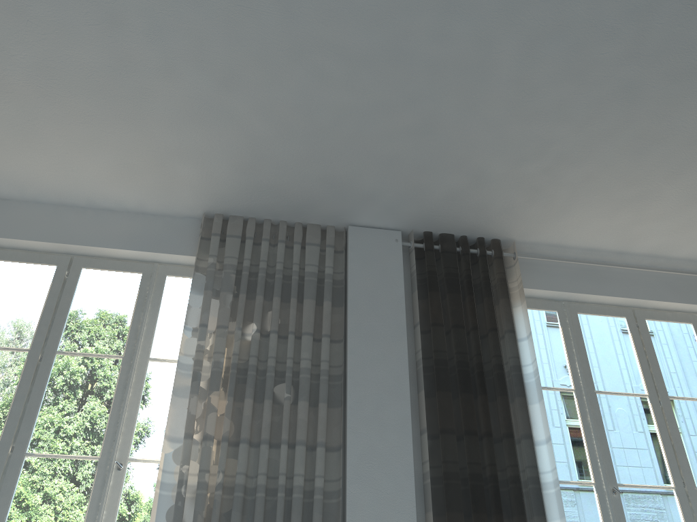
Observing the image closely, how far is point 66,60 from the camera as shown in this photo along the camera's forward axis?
10.1 ft

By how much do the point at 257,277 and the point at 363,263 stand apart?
707 mm

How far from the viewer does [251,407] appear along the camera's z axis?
3.39 m

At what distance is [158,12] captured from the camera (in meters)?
2.85

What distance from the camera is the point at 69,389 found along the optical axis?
3478 millimetres

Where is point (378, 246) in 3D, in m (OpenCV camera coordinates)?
(0.21, -0.15, 4.13)

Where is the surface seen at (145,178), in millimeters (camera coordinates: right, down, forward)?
(-1284, -571, 3815)

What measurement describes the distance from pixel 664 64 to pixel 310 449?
9.07ft

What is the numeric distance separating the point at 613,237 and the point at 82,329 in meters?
3.62

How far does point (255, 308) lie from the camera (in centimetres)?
375

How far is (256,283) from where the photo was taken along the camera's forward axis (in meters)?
3.91

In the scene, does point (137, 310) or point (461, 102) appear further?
point (137, 310)

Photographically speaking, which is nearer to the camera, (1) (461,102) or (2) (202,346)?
(1) (461,102)

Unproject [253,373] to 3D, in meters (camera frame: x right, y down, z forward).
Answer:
(-0.55, 0.61, 3.50)

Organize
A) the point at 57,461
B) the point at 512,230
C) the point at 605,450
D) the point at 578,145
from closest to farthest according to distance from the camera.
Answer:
the point at 57,461 → the point at 578,145 → the point at 605,450 → the point at 512,230

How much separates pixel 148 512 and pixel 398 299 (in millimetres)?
1907

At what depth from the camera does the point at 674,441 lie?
3923mm

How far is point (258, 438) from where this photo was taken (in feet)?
11.0

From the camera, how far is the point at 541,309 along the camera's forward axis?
4.34 m

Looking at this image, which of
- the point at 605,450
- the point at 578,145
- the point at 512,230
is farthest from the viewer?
the point at 512,230

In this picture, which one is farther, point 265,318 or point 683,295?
point 683,295

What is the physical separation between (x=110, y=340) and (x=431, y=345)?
6.52ft

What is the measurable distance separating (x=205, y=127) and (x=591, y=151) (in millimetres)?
2273
